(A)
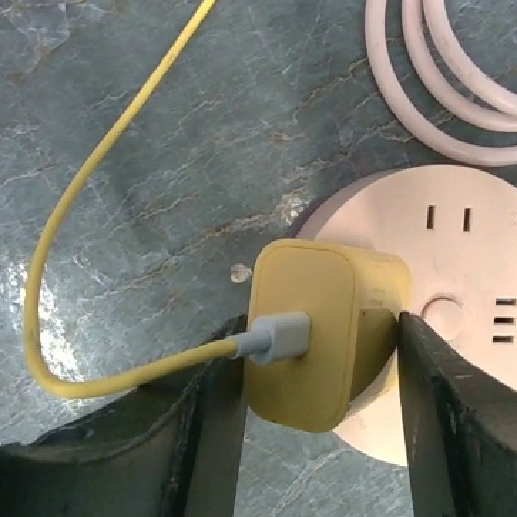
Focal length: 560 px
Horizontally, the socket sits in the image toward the right.
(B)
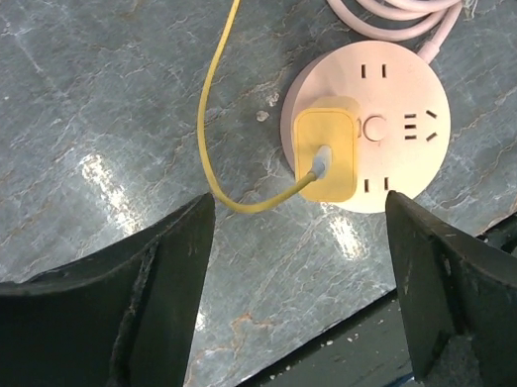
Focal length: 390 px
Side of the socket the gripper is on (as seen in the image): left
